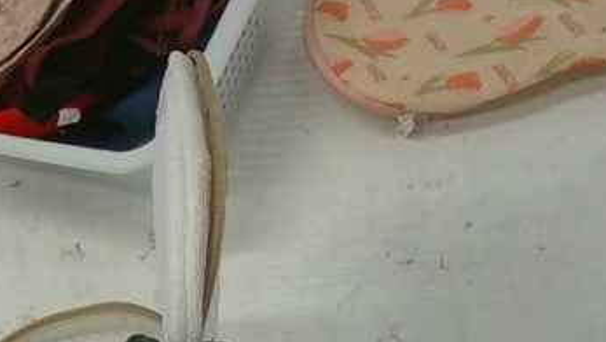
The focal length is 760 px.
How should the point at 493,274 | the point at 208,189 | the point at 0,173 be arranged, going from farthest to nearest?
the point at 0,173 → the point at 493,274 → the point at 208,189

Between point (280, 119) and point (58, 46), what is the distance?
0.529 ft

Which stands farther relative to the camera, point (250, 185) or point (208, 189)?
point (250, 185)

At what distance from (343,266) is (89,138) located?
0.610 feet

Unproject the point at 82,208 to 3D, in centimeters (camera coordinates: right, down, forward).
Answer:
(-16.6, 2.8, 55.5)

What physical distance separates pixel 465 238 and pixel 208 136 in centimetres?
33.1

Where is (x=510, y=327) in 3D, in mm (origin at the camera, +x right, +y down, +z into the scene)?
(113, 87, 431)

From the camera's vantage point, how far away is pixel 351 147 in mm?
522

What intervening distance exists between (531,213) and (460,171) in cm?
5.1

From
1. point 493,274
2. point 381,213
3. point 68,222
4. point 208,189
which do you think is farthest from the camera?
point 68,222

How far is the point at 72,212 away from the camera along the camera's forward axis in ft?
1.826

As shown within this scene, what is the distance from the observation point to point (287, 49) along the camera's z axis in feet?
1.914

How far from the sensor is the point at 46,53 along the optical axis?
19.31 inches

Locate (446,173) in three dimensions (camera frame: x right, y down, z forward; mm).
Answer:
(87, 3, 493)

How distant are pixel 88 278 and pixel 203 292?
1.312ft

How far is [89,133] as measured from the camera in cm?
49.6

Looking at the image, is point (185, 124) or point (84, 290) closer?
point (185, 124)

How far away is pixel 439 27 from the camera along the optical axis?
1.735ft

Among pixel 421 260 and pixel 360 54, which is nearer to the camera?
pixel 421 260

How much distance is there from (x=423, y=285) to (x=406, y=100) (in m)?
0.115

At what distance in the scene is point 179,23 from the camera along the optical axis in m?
0.520

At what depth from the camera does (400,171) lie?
19.79 inches

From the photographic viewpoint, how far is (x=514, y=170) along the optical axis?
483 millimetres
